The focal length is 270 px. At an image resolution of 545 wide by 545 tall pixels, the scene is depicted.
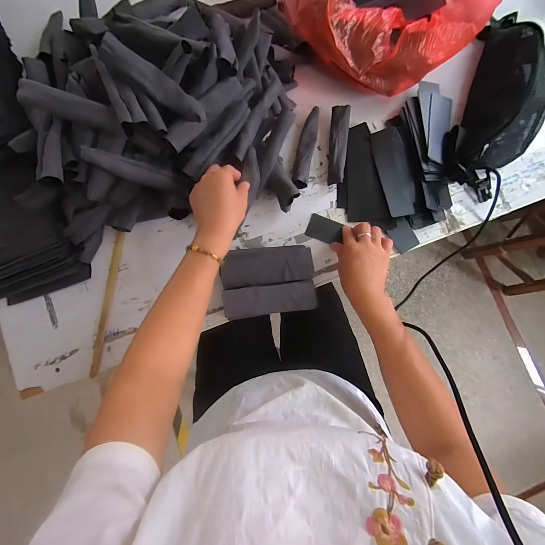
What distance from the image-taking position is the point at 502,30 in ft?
1.648

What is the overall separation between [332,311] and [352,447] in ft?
1.203

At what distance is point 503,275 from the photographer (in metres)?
1.272

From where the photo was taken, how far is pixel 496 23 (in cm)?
51.3

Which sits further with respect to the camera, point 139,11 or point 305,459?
point 139,11

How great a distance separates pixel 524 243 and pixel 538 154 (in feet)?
2.888

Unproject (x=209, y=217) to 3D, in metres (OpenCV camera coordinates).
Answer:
(-0.087, -0.076, 0.368)

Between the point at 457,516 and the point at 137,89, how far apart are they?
22.55 inches

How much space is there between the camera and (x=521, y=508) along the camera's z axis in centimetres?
24.1

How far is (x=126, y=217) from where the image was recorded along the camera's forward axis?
1.479 ft

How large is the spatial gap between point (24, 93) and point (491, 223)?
1.706 m

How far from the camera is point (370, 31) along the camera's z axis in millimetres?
436

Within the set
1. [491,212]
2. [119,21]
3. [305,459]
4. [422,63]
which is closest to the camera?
[305,459]

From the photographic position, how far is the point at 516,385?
3.963 ft

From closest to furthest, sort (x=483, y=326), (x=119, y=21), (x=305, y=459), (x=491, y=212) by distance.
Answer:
(x=305, y=459), (x=119, y=21), (x=491, y=212), (x=483, y=326)

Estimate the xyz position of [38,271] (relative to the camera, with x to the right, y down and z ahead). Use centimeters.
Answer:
(-40.3, -0.2, 45.7)

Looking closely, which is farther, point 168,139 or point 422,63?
point 422,63

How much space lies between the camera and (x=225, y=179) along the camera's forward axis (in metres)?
0.369

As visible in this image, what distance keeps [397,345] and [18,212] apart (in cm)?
62.5

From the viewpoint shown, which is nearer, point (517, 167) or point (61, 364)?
point (61, 364)

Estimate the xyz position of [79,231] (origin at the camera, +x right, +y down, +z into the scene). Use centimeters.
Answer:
(-33.3, -7.1, 45.9)

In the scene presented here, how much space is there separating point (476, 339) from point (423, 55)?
1274 mm

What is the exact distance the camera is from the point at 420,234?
502mm
